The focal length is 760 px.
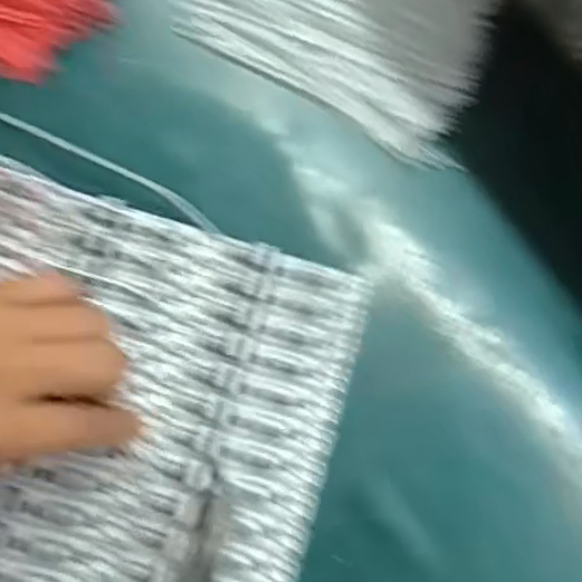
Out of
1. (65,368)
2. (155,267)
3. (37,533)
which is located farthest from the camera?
(155,267)

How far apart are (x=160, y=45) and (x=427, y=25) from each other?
141 mm

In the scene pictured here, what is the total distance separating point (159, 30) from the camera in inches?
16.09

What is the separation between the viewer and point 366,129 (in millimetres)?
402

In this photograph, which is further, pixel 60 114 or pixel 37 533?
pixel 60 114

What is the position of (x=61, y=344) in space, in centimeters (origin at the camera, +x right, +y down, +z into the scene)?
(-8.7, 2.1, 30.0)

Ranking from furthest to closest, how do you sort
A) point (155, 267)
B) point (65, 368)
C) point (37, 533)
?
point (155, 267) → point (37, 533) → point (65, 368)

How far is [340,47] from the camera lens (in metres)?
0.41

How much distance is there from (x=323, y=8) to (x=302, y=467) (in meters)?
0.24

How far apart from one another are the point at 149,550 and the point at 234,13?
272 millimetres

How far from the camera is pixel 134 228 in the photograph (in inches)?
14.80

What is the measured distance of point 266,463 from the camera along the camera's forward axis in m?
0.35

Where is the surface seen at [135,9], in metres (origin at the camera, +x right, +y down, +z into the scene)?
(-0.080, -0.147, 0.410)

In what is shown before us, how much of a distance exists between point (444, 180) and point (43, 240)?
205 mm

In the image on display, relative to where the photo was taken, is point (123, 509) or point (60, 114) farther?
point (60, 114)

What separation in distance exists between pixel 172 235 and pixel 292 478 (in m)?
0.13

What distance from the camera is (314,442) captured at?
0.36 meters

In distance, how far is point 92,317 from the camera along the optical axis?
0.31 metres

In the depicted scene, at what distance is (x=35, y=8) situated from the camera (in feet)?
1.33

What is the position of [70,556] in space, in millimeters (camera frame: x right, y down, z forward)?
(-94, 116, 338)

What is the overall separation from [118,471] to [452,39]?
0.899 ft

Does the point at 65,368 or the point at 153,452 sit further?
the point at 153,452

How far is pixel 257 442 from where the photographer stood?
1.165ft
